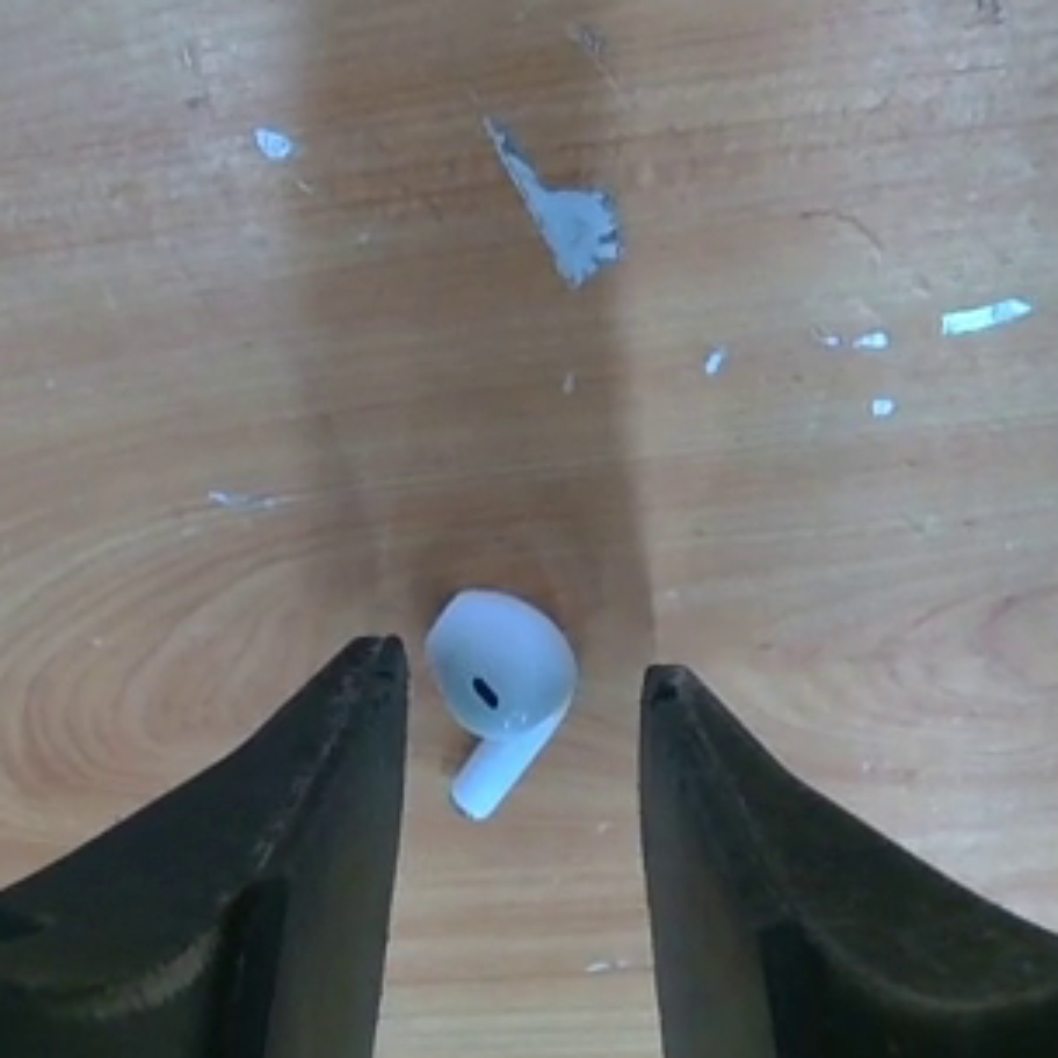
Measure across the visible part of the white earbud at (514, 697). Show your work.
True size ≈ 1.4 cm
Endpoints: (452, 709), (575, 687)
Size in the image = sqrt((575 - 452)^2 + (709 - 687)^2) = 125 px
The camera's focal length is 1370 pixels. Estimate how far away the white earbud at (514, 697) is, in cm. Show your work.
Distance = focal length * true size / size in the image = 1370 * 1.4 / 125 = 15.3 cm
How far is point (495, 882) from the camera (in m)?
0.18
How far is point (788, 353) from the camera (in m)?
0.14
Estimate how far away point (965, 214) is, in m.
0.13
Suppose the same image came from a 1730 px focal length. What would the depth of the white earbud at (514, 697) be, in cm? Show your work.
Distance = focal length * true size / size in the image = 1730 * 1.4 / 125 = 19.4 cm
